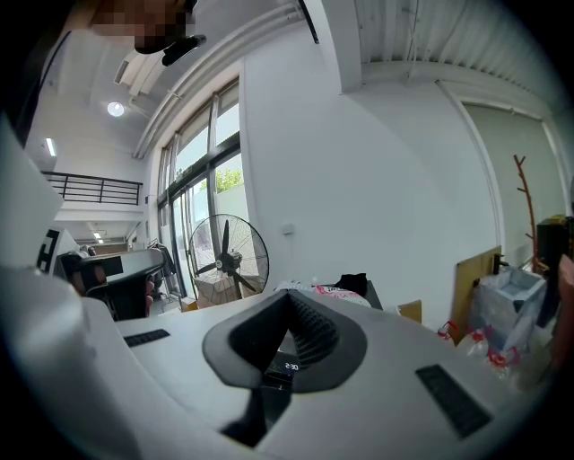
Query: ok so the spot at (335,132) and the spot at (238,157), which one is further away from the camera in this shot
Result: It would be the spot at (238,157).
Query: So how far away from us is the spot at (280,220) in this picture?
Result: Approximately 1.28 m.
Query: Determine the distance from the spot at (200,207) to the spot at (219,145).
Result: Looks like 1.20 m.
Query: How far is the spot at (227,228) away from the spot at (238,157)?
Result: 1.44 m or so.
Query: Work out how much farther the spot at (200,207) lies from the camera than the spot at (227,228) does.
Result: About 1.24 m further away.
